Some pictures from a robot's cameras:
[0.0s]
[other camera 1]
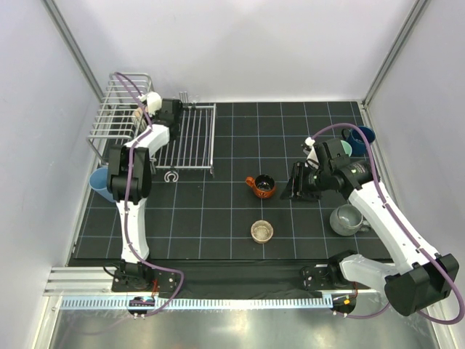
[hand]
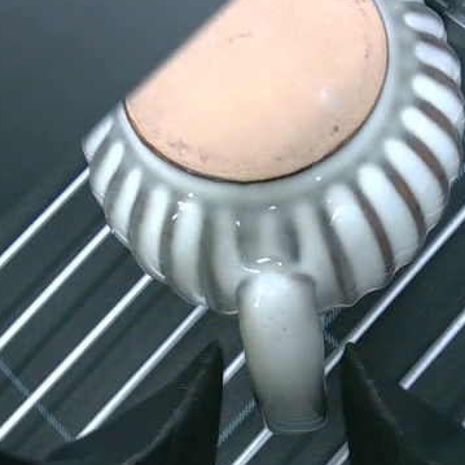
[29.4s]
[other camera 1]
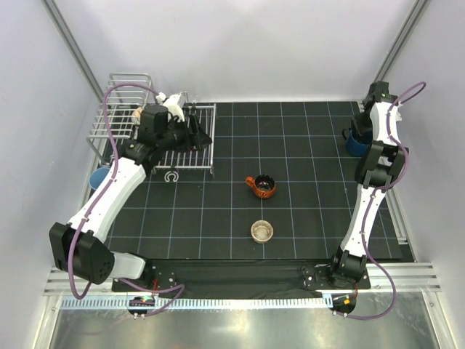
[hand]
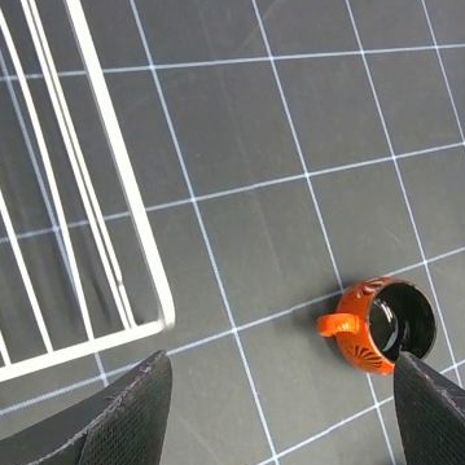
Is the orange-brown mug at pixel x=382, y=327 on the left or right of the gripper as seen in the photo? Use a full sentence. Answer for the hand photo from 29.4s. To grasp the orange-brown mug at pixel x=382, y=327, the jaws have to slide right.
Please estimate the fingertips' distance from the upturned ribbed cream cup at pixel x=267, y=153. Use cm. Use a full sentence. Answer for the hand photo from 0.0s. The gap from the gripper tips to the upturned ribbed cream cup at pixel x=267, y=153 is around 6.9 cm.
